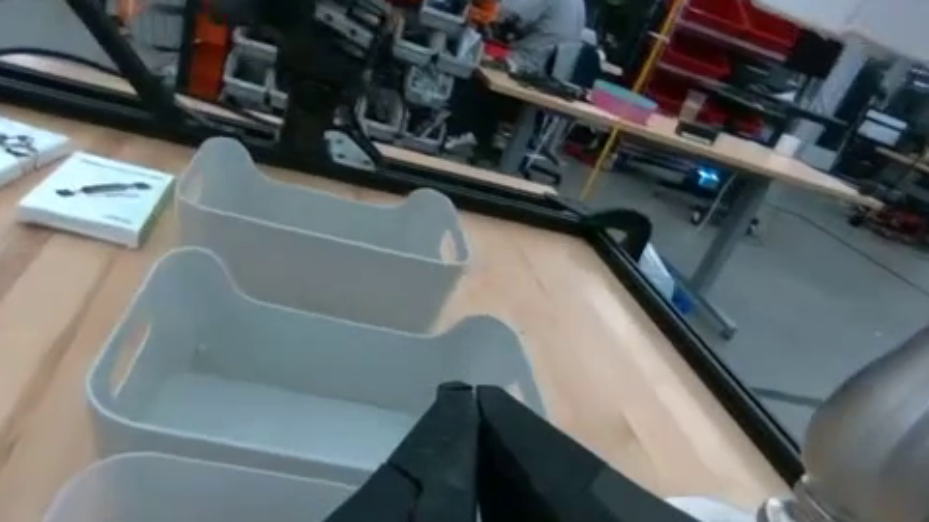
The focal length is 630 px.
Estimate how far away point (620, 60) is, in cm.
384.2
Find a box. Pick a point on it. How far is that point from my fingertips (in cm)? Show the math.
Where the fingertips would meet: pixel (472, 409), depth ~ 10.9 cm
Box: pixel (101, 200), depth ~ 47.4 cm
Forward = object depth - fingertip depth = 47.4 - 10.9 = 36.5 cm
Right of the fingertips ~ -24.6 cm
Down from the fingertips ~ -9.7 cm
Total distance = sqrt(forward**2 + right**2 + down**2) = sqrt(36.5**2 + (-24.6)**2 + (-9.7)**2) = 45.1 cm
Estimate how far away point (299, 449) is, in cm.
33.3
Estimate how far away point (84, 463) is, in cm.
28.8
